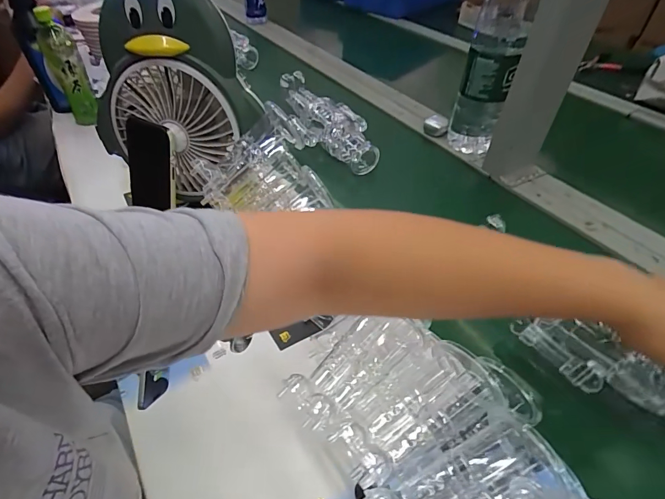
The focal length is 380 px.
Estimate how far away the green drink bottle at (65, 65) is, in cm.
77.5
